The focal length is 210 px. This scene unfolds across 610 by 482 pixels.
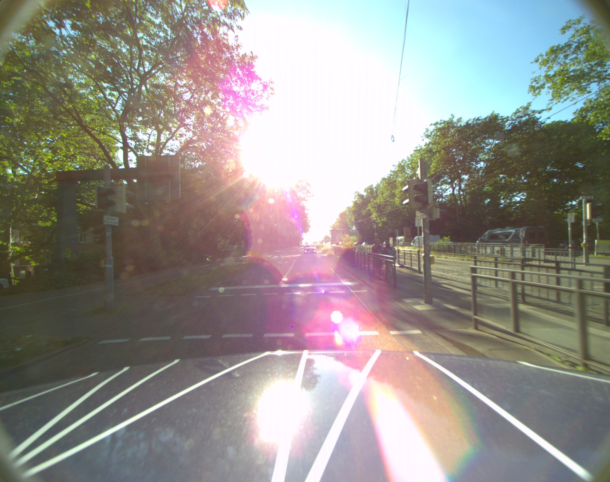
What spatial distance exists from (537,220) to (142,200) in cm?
4394

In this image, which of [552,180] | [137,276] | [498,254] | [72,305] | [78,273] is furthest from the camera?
[552,180]

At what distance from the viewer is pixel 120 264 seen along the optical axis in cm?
1061

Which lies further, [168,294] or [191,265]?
[191,265]

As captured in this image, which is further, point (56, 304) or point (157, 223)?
point (157, 223)

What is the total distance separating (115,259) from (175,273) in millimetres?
2876

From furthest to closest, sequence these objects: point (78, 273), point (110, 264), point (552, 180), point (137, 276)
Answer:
point (552, 180) → point (137, 276) → point (110, 264) → point (78, 273)

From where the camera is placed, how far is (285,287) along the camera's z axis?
8.30m

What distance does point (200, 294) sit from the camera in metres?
7.85

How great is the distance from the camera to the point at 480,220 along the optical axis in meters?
32.2

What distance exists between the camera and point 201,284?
883cm

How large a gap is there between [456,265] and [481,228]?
24.5 meters

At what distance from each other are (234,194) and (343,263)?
11079 mm

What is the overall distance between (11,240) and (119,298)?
97.6 feet

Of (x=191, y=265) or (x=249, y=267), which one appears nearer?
(x=249, y=267)

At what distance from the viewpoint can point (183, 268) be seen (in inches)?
589

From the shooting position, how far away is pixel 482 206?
3487 centimetres

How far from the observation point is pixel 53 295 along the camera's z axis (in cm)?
747

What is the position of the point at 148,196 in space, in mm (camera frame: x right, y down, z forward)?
(-6776, -2017, 9216)

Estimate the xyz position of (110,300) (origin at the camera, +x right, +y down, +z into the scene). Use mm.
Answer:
(-6209, 1793, 6778)

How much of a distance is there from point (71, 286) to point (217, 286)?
17.7ft

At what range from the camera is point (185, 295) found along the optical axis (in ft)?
24.2

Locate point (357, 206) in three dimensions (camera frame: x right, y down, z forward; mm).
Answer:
(17377, -12602, 72710)
